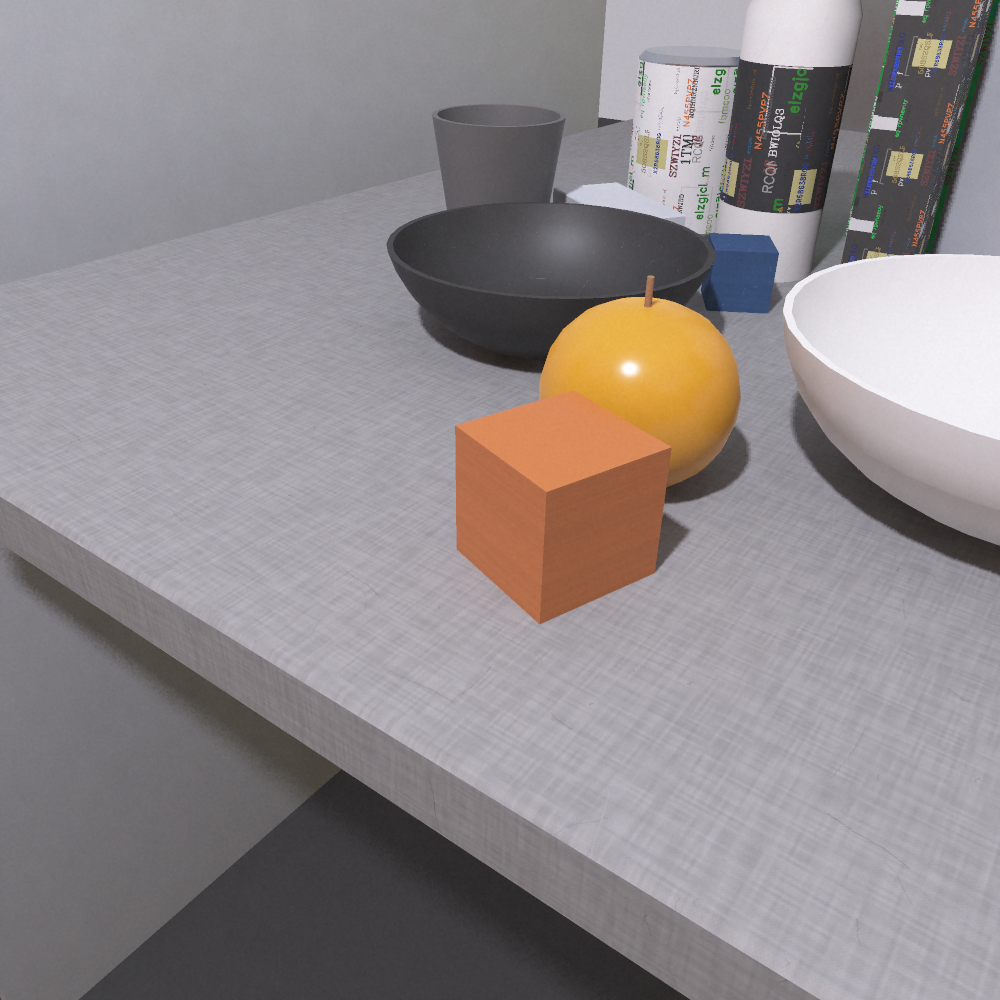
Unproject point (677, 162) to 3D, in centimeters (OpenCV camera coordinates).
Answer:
(11.3, -21.4, 57.2)

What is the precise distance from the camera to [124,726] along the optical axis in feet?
2.713

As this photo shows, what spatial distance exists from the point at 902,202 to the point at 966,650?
0.298 meters

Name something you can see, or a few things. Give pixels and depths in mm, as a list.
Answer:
- cup (497, 153): 503 mm
- bowl (540, 267): 495 mm

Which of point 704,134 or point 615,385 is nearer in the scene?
point 615,385

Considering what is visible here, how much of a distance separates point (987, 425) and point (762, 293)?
150 millimetres

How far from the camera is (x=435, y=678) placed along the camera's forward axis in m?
0.244

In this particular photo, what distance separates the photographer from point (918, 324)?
1.260ft

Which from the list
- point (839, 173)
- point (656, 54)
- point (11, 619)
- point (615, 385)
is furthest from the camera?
point (839, 173)

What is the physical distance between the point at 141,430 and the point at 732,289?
305 millimetres

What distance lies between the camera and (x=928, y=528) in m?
0.310

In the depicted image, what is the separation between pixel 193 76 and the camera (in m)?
0.671

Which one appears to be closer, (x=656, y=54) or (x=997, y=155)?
(x=997, y=155)

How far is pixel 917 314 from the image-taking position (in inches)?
15.12

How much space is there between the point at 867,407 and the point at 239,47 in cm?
61.7

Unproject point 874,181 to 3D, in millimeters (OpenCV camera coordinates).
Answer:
(195, -166, 468)

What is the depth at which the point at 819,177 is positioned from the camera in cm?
50.3

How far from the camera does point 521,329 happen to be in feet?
1.255
